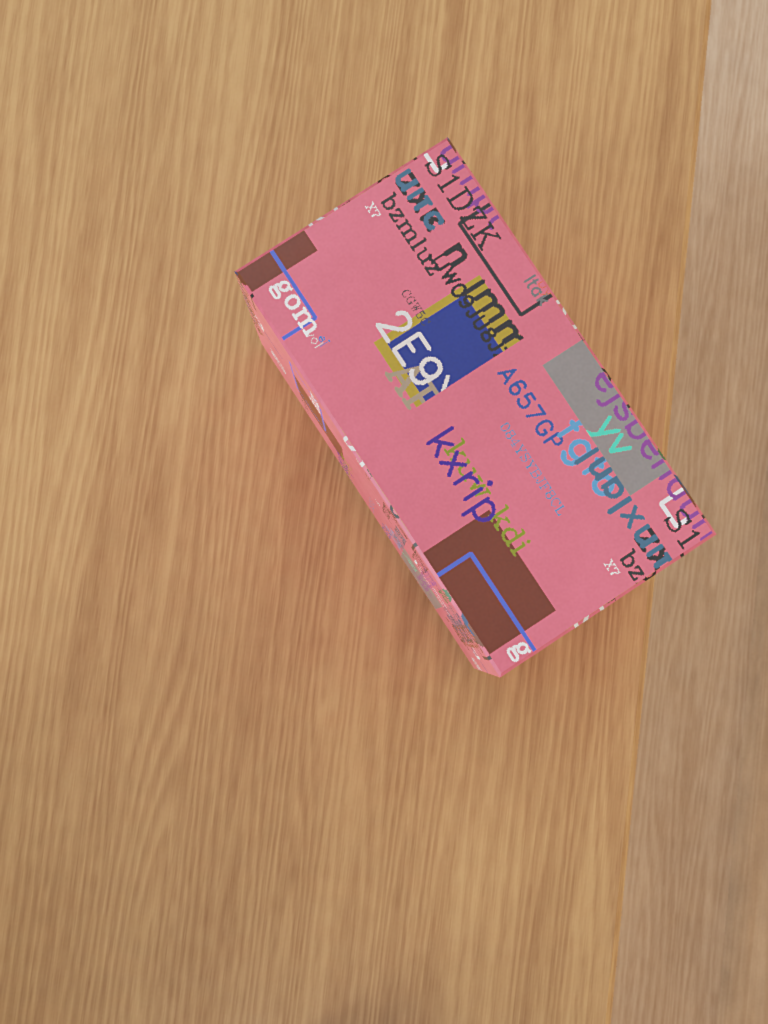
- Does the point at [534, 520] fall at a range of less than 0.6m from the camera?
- Yep.
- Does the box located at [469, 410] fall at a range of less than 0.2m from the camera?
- Nope.
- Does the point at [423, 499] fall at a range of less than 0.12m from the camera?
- Nope.
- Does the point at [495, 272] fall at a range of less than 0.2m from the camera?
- Nope.
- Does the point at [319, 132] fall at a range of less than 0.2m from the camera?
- Nope.
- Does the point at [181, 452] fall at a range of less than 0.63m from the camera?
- Yep.
